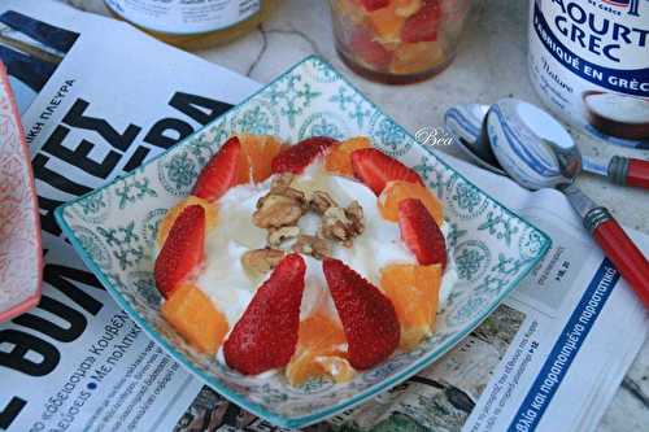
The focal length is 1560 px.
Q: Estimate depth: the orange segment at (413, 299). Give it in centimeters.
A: 63.3
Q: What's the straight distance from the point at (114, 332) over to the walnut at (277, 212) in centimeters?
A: 8.9
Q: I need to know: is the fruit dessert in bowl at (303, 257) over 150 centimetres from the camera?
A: No
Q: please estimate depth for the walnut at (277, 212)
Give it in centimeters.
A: 65.4
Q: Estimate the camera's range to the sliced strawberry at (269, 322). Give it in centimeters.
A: 61.2
